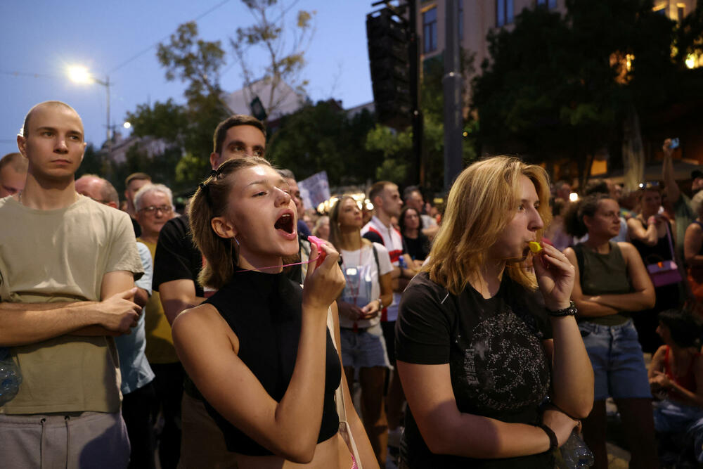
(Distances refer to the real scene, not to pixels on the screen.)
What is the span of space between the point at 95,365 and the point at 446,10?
19.4ft

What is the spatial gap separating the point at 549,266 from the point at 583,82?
71.3ft

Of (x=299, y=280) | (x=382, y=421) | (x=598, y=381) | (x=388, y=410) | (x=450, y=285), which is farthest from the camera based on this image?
(x=388, y=410)

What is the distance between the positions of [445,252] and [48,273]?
1727mm

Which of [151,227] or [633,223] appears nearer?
[151,227]

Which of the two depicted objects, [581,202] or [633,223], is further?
[633,223]

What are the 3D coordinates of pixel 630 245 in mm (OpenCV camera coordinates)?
(2094, 79, 3801)

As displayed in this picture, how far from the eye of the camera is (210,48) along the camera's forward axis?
978 inches

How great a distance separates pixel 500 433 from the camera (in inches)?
73.2

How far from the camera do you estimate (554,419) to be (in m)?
2.03

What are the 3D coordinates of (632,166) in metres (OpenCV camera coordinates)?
(11.72, -2.85, 21.11)

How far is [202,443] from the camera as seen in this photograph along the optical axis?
2.32 m

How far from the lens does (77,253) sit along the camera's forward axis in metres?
2.28

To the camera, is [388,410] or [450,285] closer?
[450,285]

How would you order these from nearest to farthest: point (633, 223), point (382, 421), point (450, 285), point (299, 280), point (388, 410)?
point (450, 285) < point (299, 280) < point (382, 421) < point (388, 410) < point (633, 223)

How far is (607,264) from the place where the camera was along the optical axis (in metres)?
3.70

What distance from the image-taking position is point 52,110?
235cm

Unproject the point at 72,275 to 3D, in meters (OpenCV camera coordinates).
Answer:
(-1.25, 0.18, 2.26)

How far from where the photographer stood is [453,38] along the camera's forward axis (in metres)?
6.41

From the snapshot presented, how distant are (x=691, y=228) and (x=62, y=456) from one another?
20.4 feet

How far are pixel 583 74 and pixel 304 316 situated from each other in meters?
21.8

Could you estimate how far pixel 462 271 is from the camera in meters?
2.11

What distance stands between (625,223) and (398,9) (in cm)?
541
